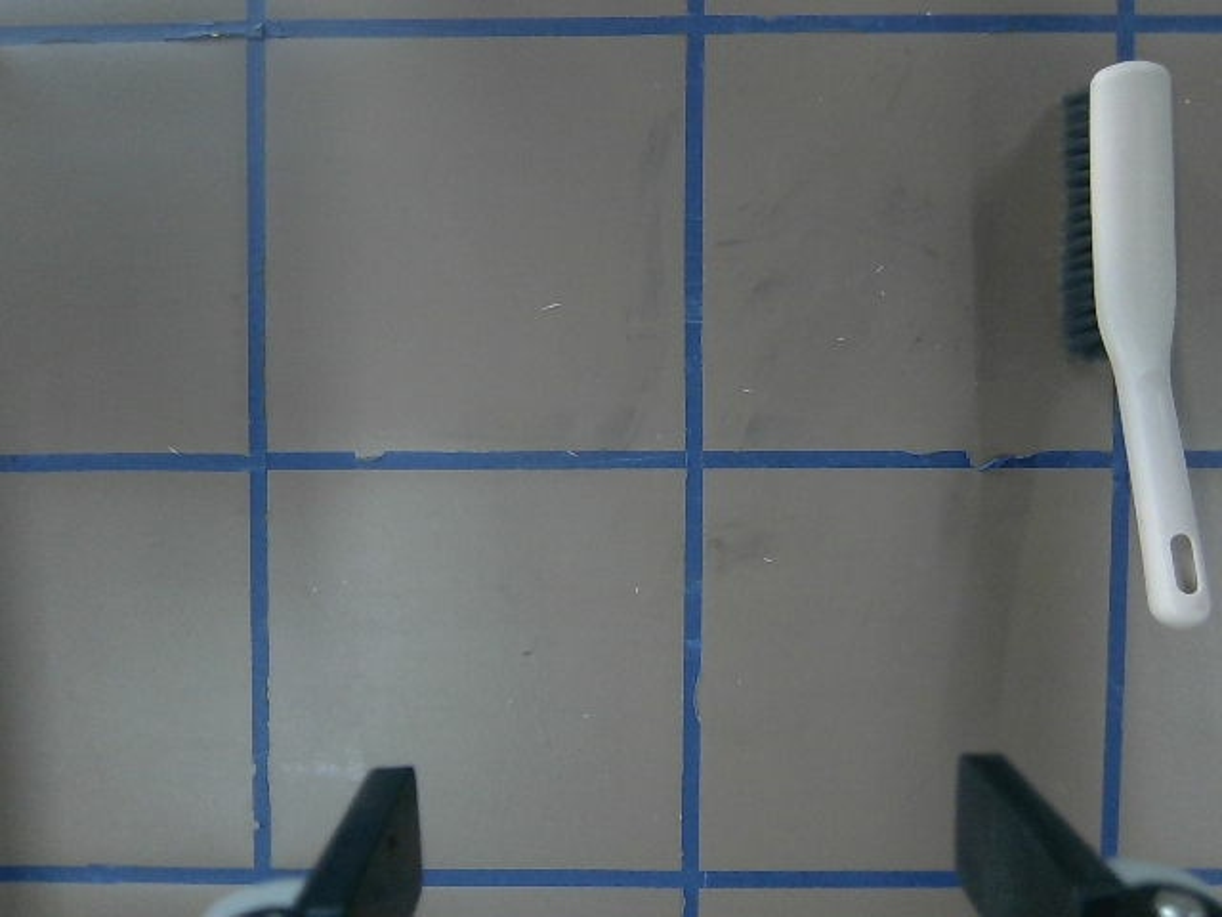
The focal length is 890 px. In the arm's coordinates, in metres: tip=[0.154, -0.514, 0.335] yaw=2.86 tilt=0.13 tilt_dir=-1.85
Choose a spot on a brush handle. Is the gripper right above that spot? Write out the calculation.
Brush handle: at (1131, 94)
Going straight down, the gripper lands at: (643, 579)
Gap right in the picture ≈ 0.244 m
Gap up in the picture ≈ 0.237 m
Picture right, in the arm's axes = (cos(yaw), sin(yaw)) = (cos(2.86), sin(2.86)) = (-0.961, 0.278)
Picture up, in the arm's axes = (-sin(yaw), cos(yaw)) = (-0.278, -0.961)
Move = gap right × picture right + gap up × picture up = 0.244 × (-0.961, 0.278) + 0.237 × (-0.278, -0.961) = (-0.300, -0.160) m
Target = tip + move = (0.154, -0.514) + (-0.300, -0.160) = (-0.146, -0.674) m
Length of the move = √((-0.300)² + (-0.160)²) = 0.340 m
Lined up (within 0.02 m)? 0.340 ≥ 0.02, so no
